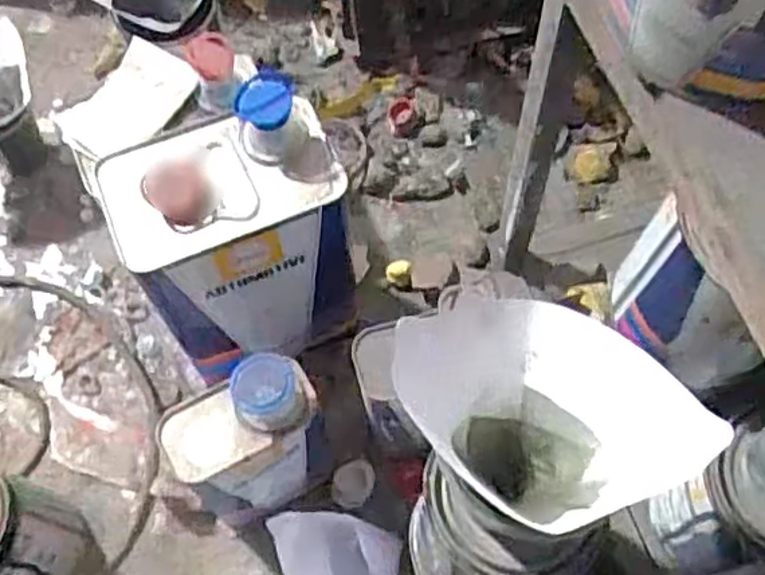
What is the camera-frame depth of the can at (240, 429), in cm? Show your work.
Edge pixels: (173, 478), (313, 386)
Real size across the line of sight ≈ 13.5 cm
Size in pixels = √((313 − 173)² + (478 − 386)²) = 168 px
Focal length ≈ 790 px
Depth = focal length × real size ÷ size in pixels = 790 × 13.5 ÷ 168 = 63.5 cm
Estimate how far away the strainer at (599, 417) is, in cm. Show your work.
Edge pixels: (402, 318), (625, 507)
Real size across the line of sight ≈ 14.3 cm
Size in pixels = √((625 − 402)² + (507 − 318)²) = 292 px
Depth = focal length × real size ÷ size in pixels = 790 × 14.3 ÷ 292 = 38.7 cm
